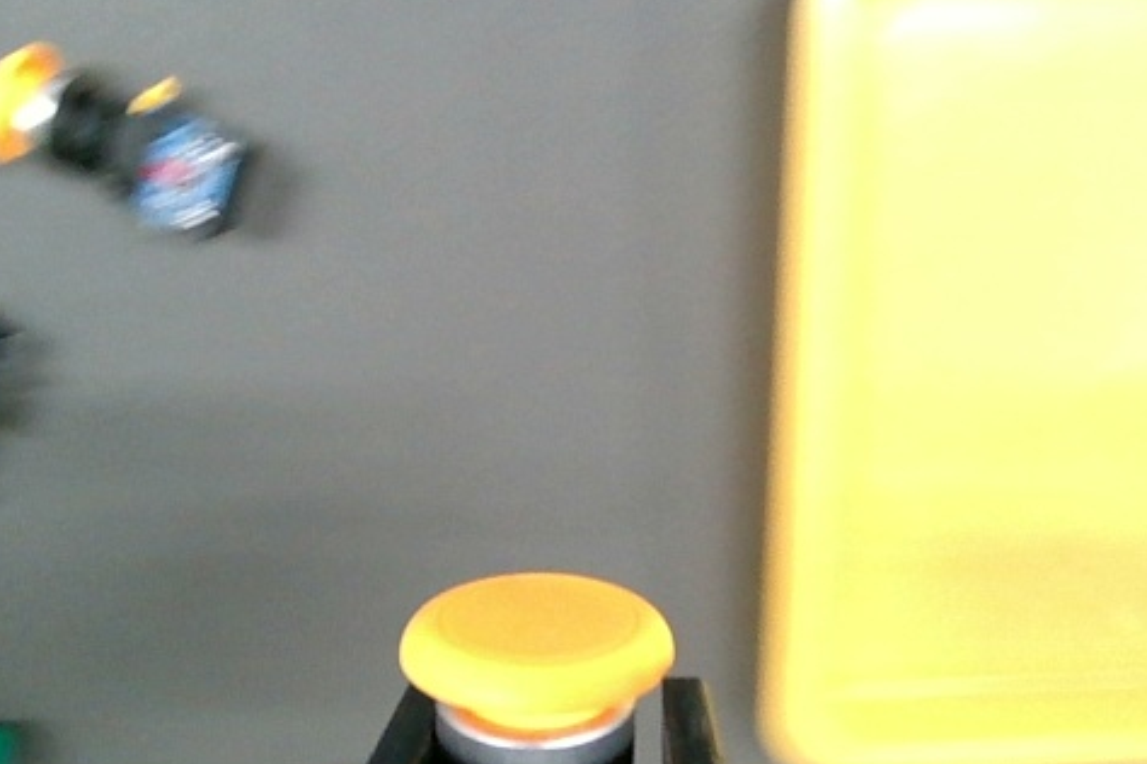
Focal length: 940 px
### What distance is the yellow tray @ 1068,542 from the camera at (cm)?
Depth: 39.1 centimetres.

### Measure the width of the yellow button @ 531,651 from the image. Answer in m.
My estimate is 0.039 metres.

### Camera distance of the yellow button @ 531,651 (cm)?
Approximately 12.7 centimetres.

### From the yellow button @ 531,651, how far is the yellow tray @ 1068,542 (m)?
I get 0.336 metres.

